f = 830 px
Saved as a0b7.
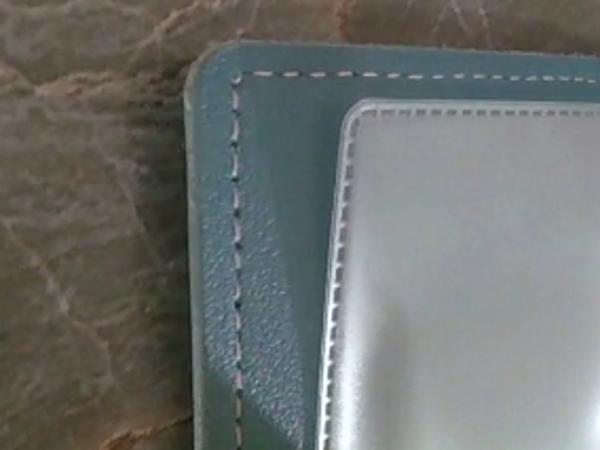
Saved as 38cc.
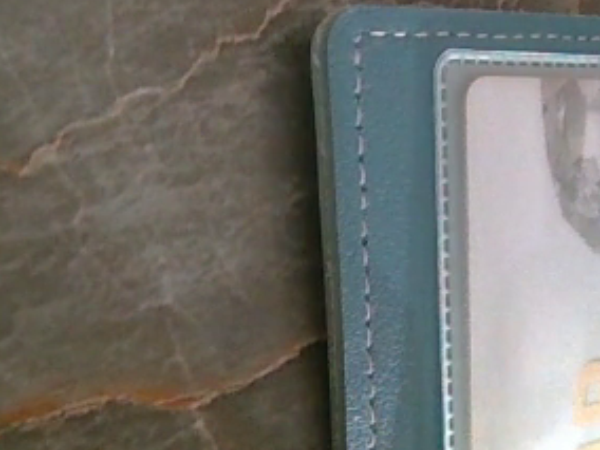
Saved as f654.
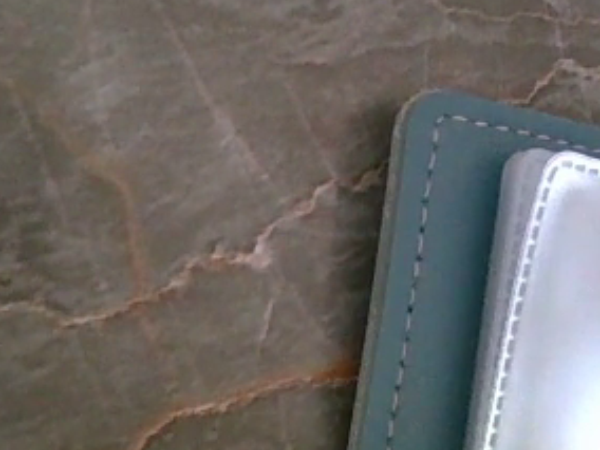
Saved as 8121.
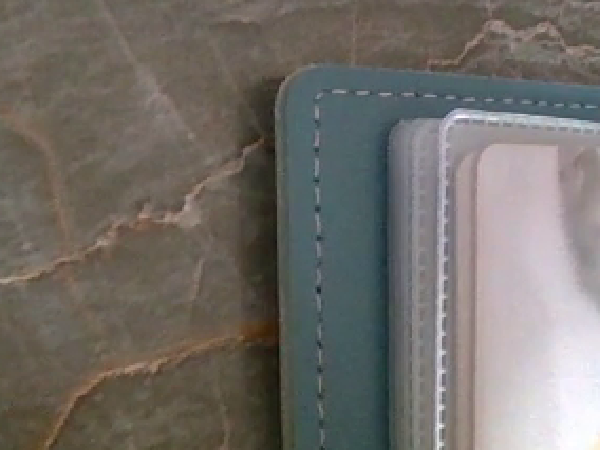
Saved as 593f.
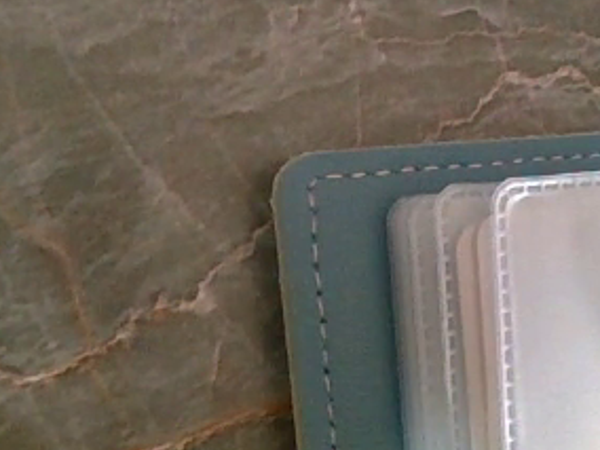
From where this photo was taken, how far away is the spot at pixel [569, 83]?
0.111 m
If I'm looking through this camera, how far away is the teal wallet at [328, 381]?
0.093 m
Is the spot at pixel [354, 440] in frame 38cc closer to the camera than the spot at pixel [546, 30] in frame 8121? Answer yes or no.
yes
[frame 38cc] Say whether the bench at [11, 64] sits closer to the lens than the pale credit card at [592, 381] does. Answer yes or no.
yes
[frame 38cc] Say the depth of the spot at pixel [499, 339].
0.097 m
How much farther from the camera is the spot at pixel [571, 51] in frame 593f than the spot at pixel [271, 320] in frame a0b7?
0.026 m
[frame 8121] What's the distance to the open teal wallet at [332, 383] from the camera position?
0.090 m
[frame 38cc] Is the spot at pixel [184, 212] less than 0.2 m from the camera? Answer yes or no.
yes
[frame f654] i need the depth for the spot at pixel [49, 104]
0.080 m
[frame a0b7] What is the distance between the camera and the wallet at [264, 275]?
0.084 m
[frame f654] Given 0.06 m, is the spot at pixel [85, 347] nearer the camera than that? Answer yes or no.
no
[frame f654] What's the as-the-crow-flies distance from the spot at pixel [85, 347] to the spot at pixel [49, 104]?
0.023 m
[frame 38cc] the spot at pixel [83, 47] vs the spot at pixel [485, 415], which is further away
the spot at pixel [485, 415]
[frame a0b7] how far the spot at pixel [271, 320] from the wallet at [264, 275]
0.005 m
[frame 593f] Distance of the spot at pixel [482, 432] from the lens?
0.090 m
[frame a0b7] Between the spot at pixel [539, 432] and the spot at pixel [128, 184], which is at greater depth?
the spot at pixel [539, 432]
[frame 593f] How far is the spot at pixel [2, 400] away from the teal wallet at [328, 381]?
0.034 m
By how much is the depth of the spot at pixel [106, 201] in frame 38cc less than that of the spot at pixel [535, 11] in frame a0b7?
0.032 m
